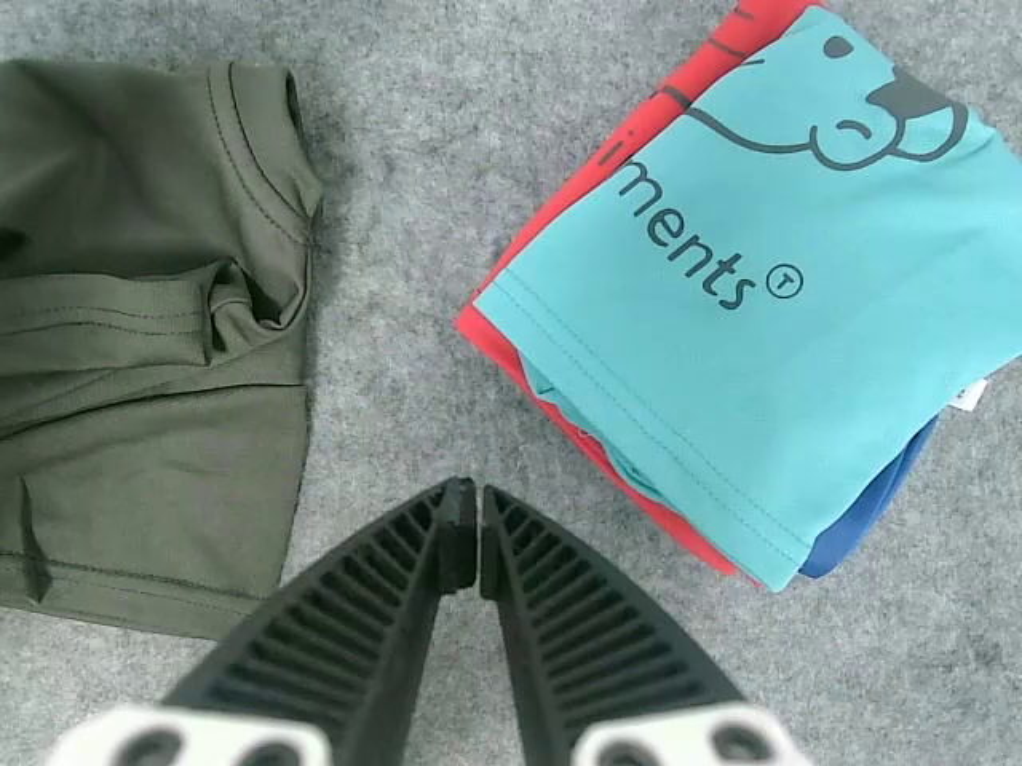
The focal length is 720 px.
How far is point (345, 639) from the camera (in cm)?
9.3
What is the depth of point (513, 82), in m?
0.289
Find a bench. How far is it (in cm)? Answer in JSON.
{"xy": [400, 160], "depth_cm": 28.3}
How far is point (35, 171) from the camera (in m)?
0.268
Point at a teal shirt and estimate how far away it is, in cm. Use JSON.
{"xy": [831, 351], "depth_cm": 23.1}
